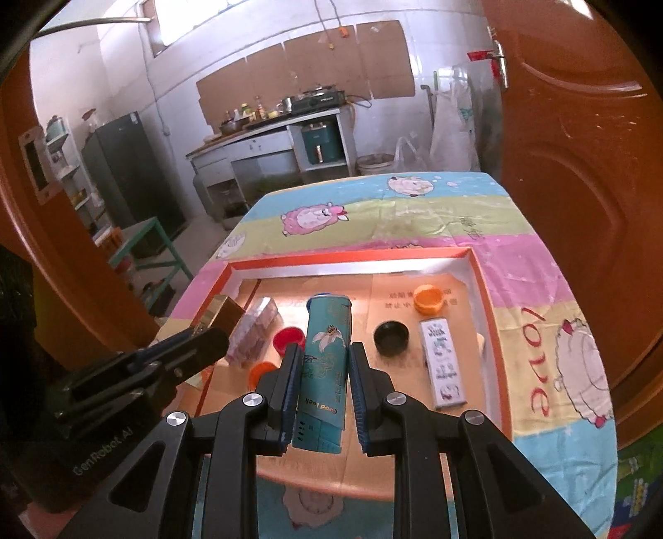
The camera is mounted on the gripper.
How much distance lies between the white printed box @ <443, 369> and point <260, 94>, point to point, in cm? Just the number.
225.4
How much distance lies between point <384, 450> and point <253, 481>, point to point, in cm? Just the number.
4.1
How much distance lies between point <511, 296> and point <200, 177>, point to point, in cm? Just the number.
211.0
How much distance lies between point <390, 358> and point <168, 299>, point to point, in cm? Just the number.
174.0
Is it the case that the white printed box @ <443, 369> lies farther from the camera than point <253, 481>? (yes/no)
Yes.
